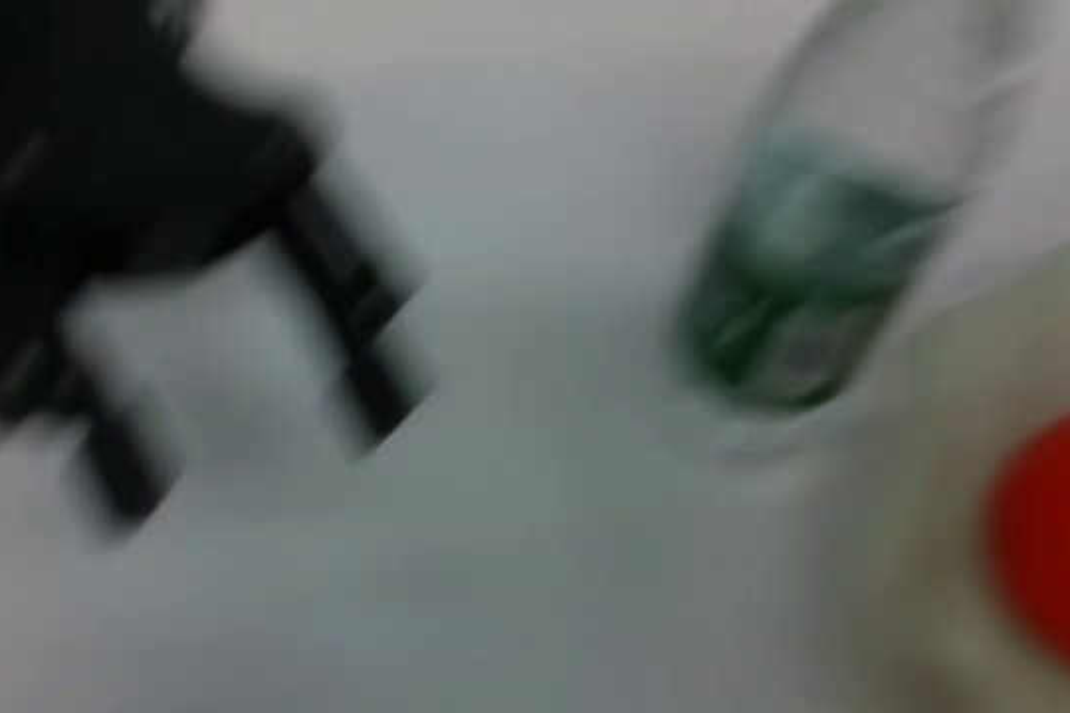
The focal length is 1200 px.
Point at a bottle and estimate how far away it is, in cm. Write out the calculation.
Location: (886, 123)
Edge pixels: (745, 162), (932, 253)
Apparent size = √((932 − 745)² + (253 − 162)²) = 208 px
Actual size ≈ 5.3 cm
Depth = focal length × actual size ÷ apparent size = 1200 × 5.3 ÷ 208 = 30.6 cm
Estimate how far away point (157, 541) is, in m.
0.343
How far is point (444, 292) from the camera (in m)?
0.397
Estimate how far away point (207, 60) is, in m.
0.438
